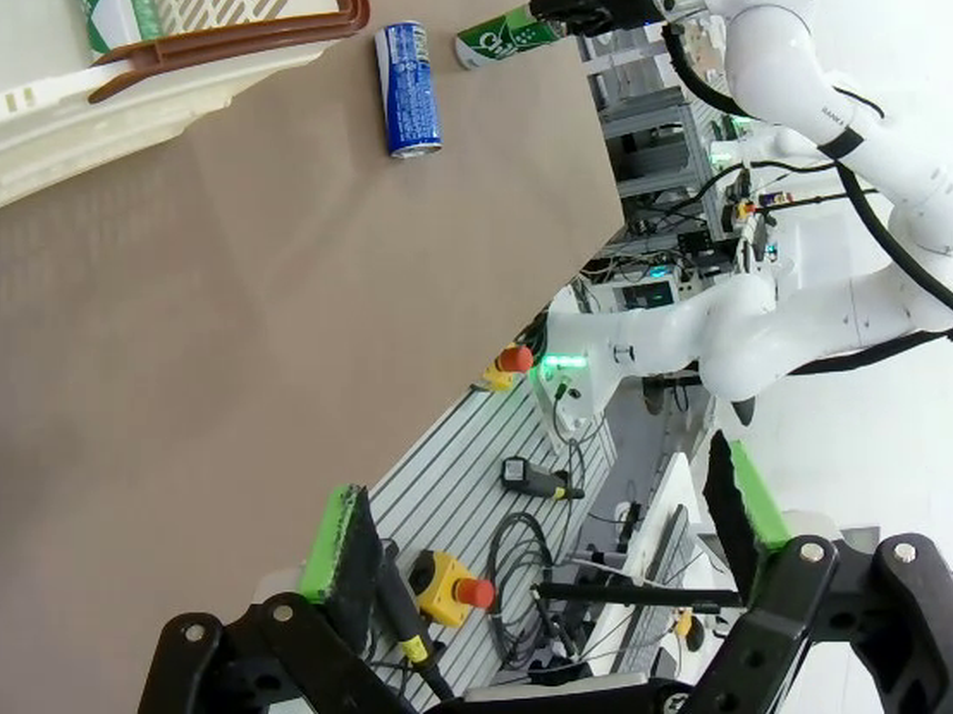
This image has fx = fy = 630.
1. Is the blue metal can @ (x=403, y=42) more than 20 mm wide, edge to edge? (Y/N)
Y
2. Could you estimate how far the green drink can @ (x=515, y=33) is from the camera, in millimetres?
Somewhere near 674 mm.
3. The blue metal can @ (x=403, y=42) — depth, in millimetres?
575 mm from the camera.
